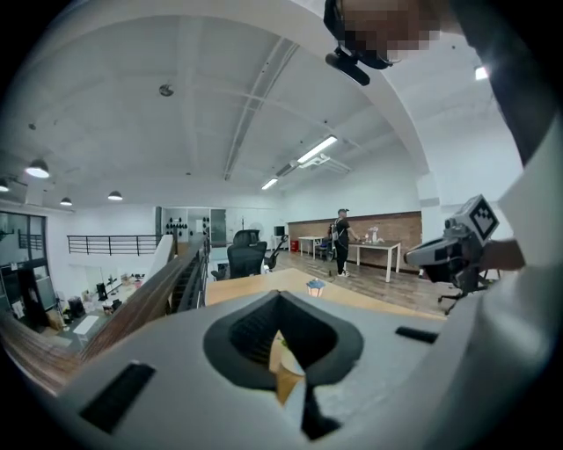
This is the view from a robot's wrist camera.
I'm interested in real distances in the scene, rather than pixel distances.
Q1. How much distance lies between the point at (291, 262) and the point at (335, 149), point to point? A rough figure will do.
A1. 140 inches

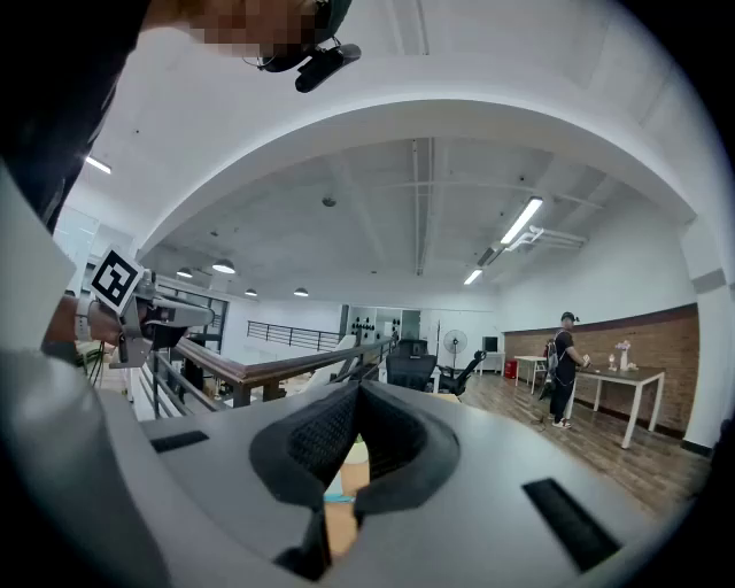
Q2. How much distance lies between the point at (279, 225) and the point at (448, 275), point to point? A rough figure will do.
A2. 205 inches

